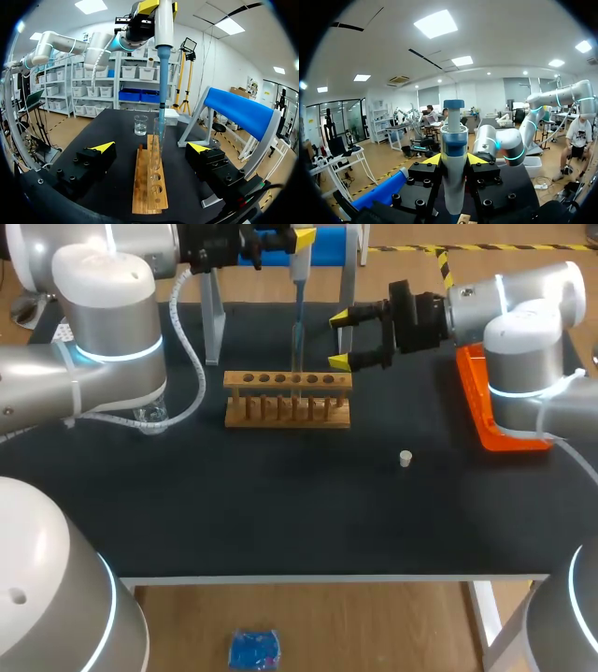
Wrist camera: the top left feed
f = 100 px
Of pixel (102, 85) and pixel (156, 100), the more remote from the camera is pixel (102, 85).
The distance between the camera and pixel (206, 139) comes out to 0.40 m.
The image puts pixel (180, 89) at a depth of 2.34 m.
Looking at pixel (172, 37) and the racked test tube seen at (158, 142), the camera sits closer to pixel (172, 37).
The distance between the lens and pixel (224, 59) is 2.14 m.
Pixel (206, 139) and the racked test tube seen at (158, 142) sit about 0.36 m from each other.
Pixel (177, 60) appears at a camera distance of 1.71 m.
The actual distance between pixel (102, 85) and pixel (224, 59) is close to 3.57 m.
